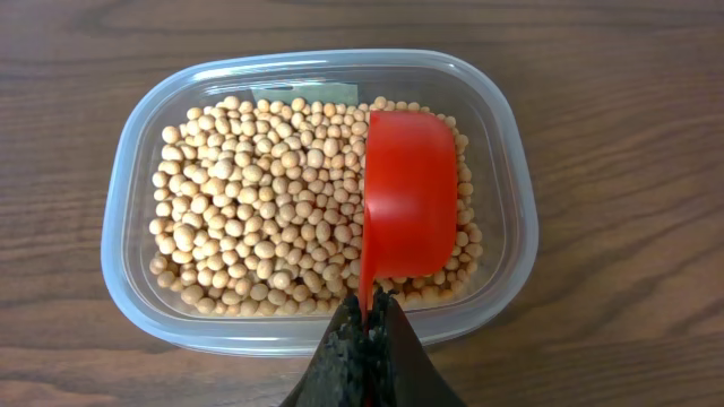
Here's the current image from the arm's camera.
the point at column 115, row 75 or the point at column 476, row 164 farther away - the point at column 115, row 75
the point at column 720, row 129 or the point at column 560, row 354 farther away - the point at column 720, row 129
the point at column 706, row 297 or the point at column 485, row 236 farther away - the point at column 706, row 297
